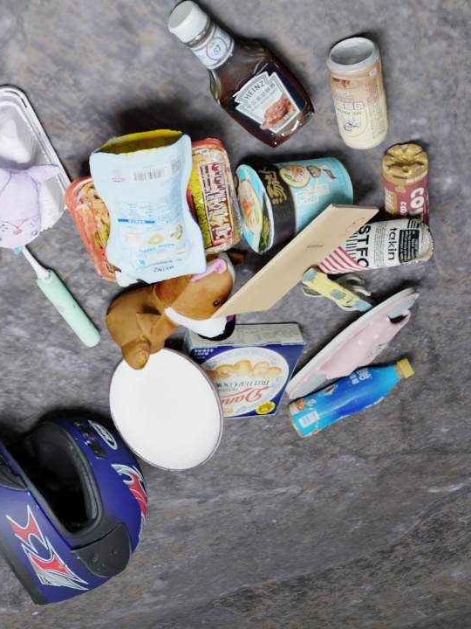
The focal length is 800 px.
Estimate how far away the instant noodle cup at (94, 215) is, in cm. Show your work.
Opposite edges: (80, 237), (235, 187)
Real size parallel to the image plane ~ 19.0 cm
Size in the image = sqrt((235 - 80)**2 + (237 - 187)**2) = 163 px
Depth = focal length * real size / size in the image = 800 * 19.0 / 163 = 93.3 cm
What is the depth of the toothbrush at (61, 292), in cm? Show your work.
Opposite edges: (21, 247), (97, 344)
Real size parallel to the image plane ~ 15.8 cm
Size in the image = sqrt((97 - 21)**2 + (344 - 247)**2) = 123 px
Depth = focal length * real size / size in the image = 800 * 15.8 / 123 = 102.8 cm
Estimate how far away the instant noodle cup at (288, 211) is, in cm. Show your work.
Opposite edges: (238, 201), (352, 201)
Real size parallel to the image plane ~ 14.0 cm
Size in the image = 352 - 238 = 114 px
Depth = focal length * real size / size in the image = 800 * 14.0 / 114 = 98.2 cm
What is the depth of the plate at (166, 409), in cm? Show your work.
Opposite edges: (166, 348), (166, 469)
Real size parallel to the image plane ~ 17.8 cm
Size in the image = 469 - 348 = 121 px
Depth = focal length * real size / size in the image = 800 * 17.8 / 121 = 117.7 cm
